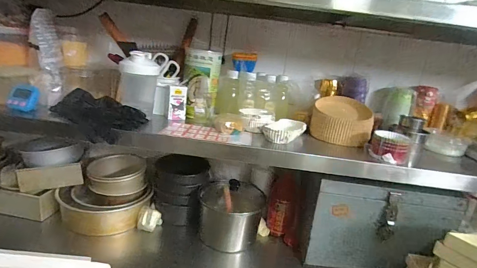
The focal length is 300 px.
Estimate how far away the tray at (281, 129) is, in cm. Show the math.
Edges: (266, 139), (305, 123)
Real size ≈ 10.4 cm
Apparent size = sqrt((305 - 266)^2 + (139 - 123)^2) = 42 px
Depth = focal length * real size / apparent size = 300 * 10.4 / 42 = 74.3 cm
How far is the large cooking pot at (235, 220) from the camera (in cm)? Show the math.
Edges: (232, 178), (232, 253)
Real size ≈ 21.6 cm
Apparent size = 253 - 178 = 75 px
Depth = focal length * real size / apparent size = 300 * 21.6 / 75 = 86.4 cm
